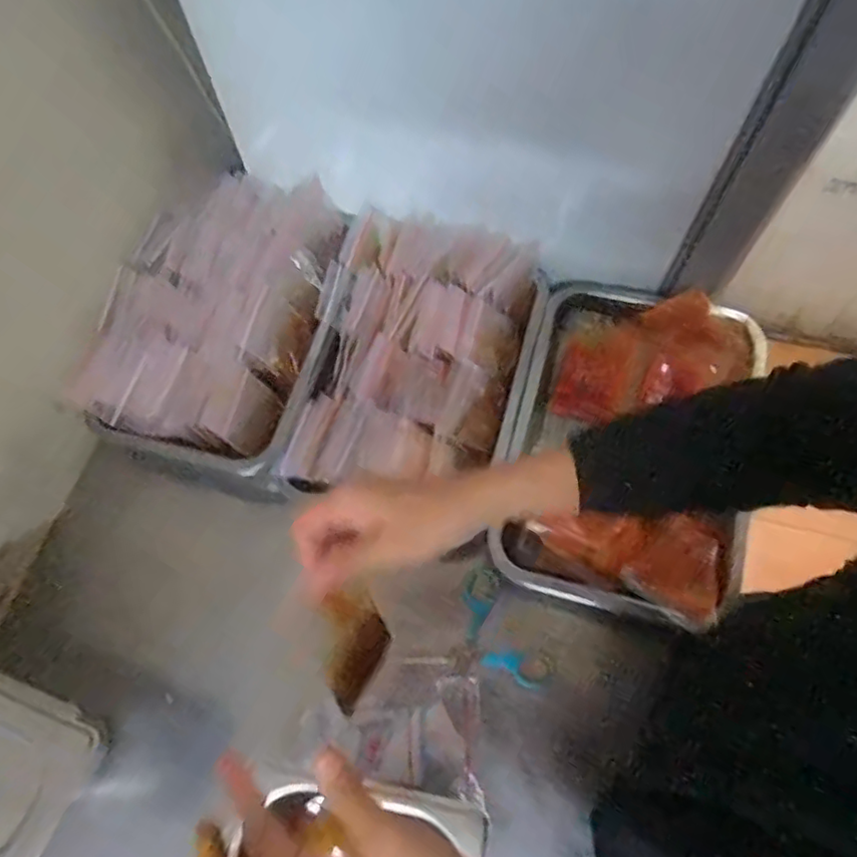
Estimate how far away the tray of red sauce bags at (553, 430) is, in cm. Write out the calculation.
Endpoints: (655, 294), (596, 609)
Real size ≈ 29.8 cm
Size in pixels = √((655 − 596)² + (609 − 294)²) = 320 px
Focal length ≈ 610 px
Distance = focal length × real size / size in pixels = 610 × 29.8 / 320 = 56.8 cm
